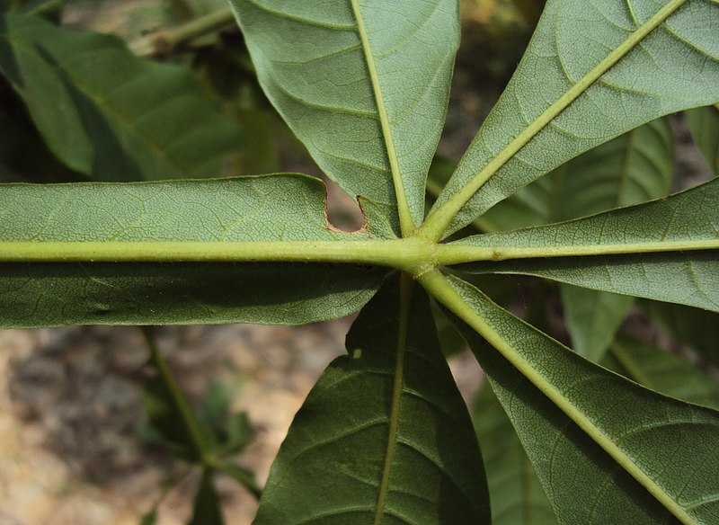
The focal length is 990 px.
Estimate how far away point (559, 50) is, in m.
0.27
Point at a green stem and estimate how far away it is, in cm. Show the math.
Position in the image: (178, 398)
Endpoints: (142, 326), (210, 465)
Apparent span = sqrt((210 - 142)**2 + (465 - 326)**2) = 155 px
Physical span ~ 6.0 cm
Depth = focal length * physical span / apparent span = 990 * 6.0 / 155 = 38.3 cm
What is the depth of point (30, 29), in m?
0.33
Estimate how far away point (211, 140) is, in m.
0.38
